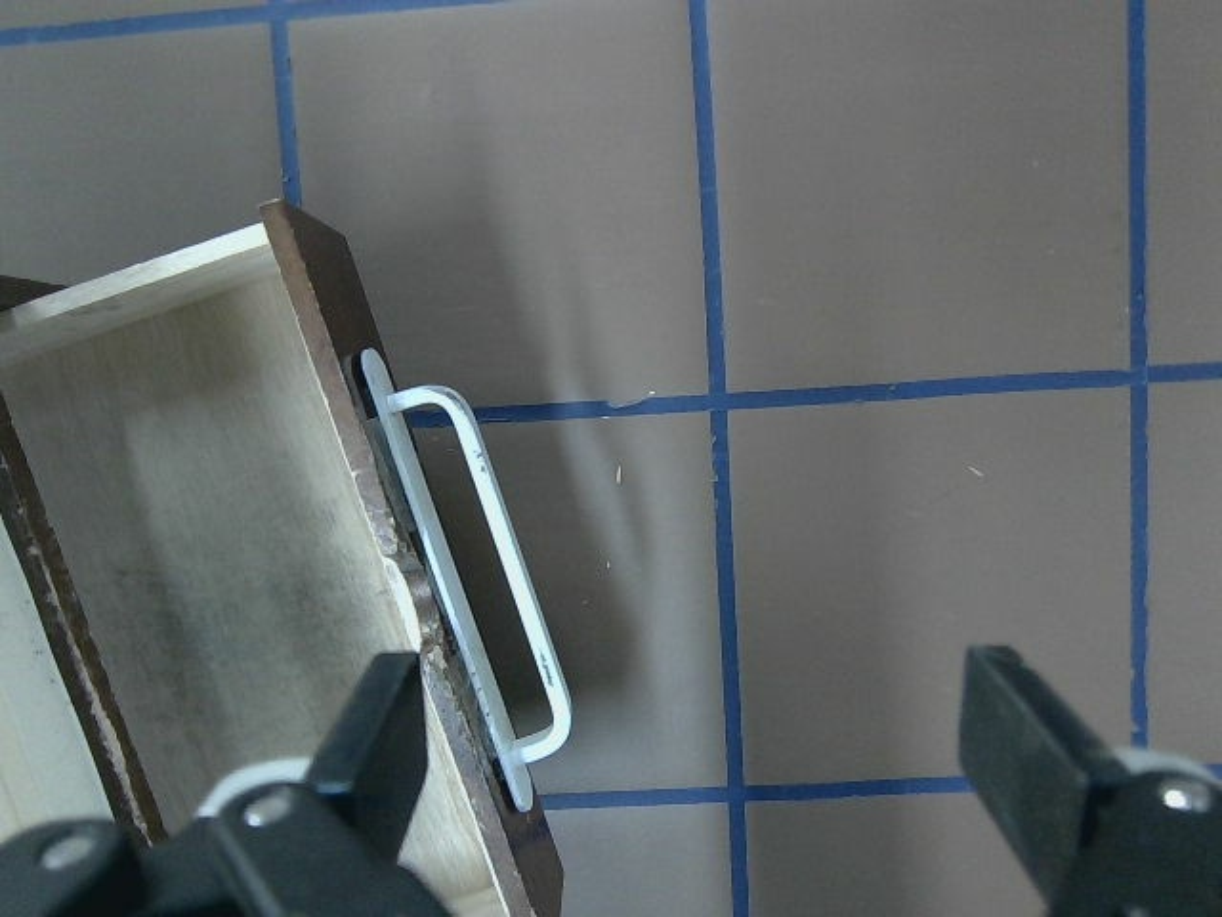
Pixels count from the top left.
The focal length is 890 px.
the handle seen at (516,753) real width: 36mm
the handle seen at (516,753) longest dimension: 167mm
